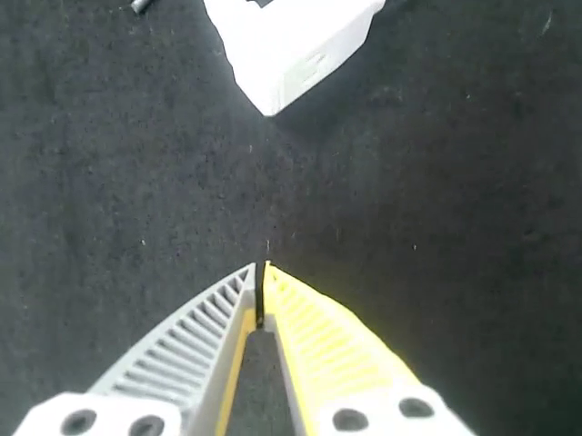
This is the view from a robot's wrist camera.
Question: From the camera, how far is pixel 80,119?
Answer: 15.7 centimeters

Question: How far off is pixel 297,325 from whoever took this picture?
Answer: 10.4 centimeters

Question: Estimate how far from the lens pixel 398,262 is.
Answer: 14.6 centimeters

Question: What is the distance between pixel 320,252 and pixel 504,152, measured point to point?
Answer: 7.4 centimeters

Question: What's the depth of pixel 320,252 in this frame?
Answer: 14.7 centimeters

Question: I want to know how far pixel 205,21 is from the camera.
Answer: 15.8 centimeters

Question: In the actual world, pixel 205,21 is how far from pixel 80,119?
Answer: 6.0 centimeters

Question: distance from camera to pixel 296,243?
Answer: 14.8 centimeters

